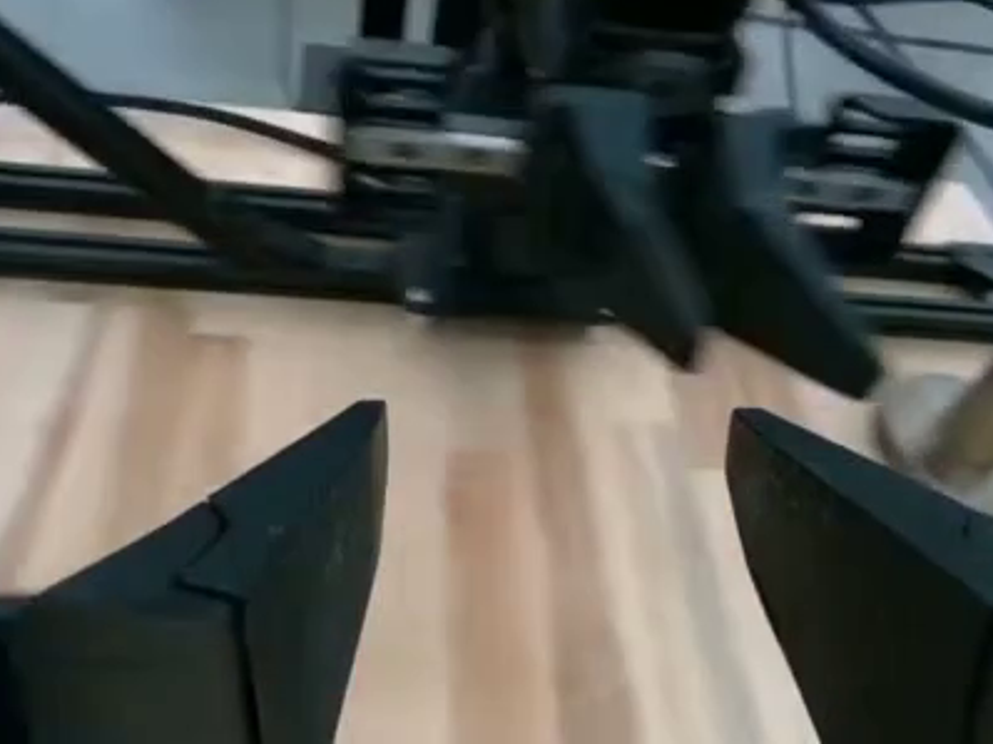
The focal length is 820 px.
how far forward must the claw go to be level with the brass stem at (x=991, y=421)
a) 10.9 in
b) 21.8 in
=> a
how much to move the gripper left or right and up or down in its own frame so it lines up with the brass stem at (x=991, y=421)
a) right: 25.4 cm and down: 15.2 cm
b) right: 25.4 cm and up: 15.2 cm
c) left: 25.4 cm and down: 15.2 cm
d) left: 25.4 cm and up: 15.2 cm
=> a
